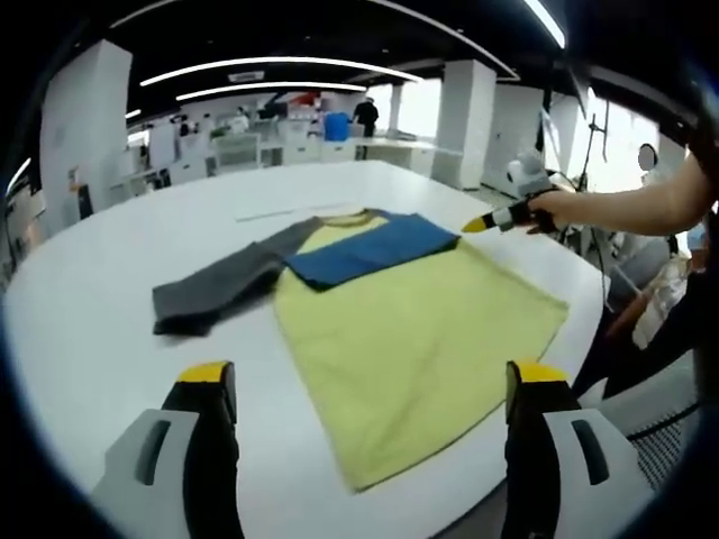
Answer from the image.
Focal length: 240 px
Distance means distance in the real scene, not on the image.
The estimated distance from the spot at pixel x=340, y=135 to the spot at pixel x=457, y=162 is 231 centimeters.
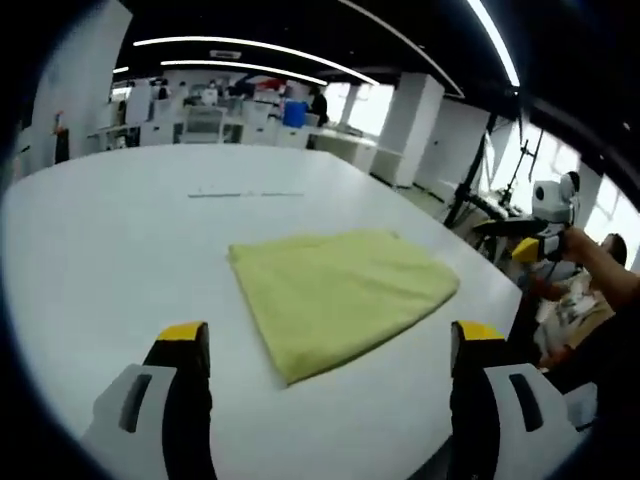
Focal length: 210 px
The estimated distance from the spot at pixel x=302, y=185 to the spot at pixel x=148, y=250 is 46 centimeters.
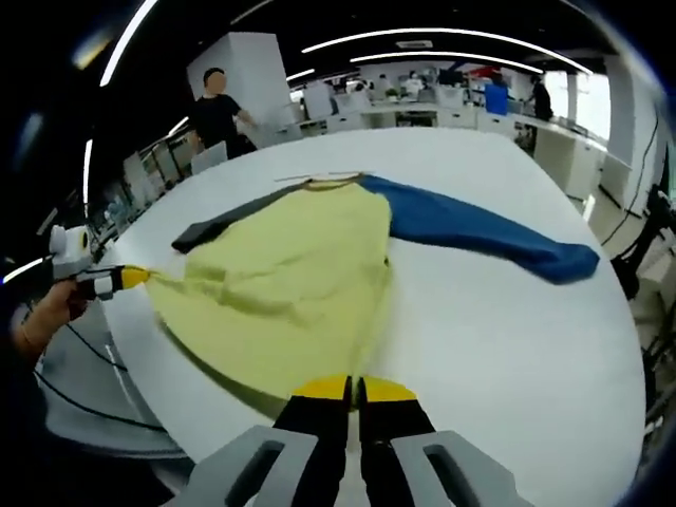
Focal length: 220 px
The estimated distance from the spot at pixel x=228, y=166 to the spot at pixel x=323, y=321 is 123 centimeters.
